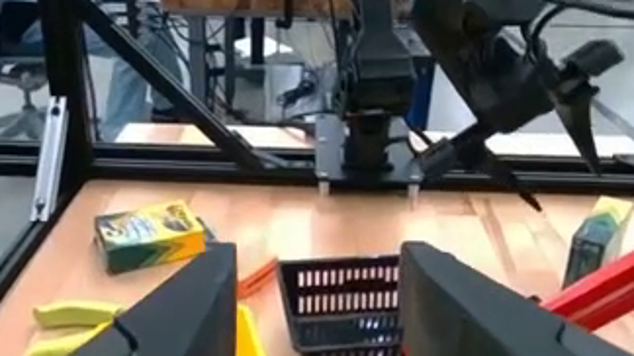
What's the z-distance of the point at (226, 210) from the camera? About 719 millimetres
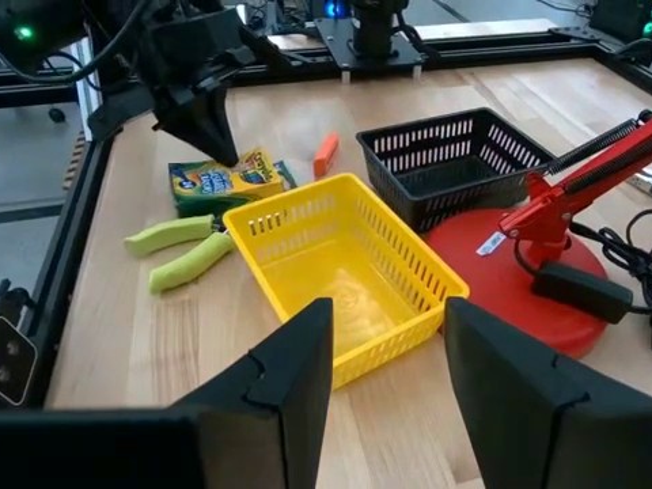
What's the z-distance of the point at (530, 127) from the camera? About 528 millimetres
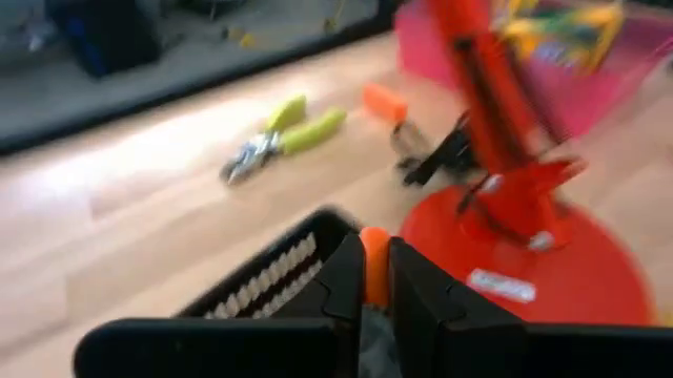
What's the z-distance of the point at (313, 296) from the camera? About 66 millimetres
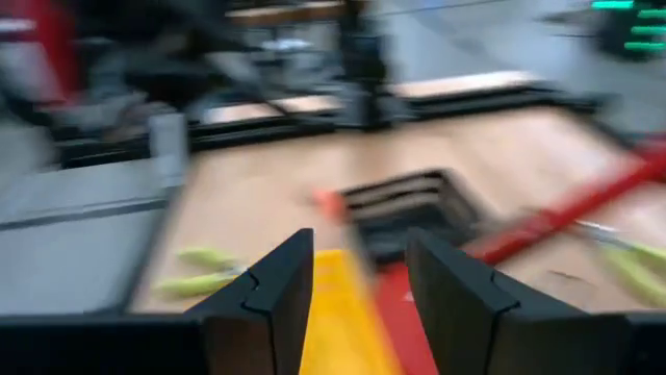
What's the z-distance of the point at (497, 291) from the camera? About 65 millimetres
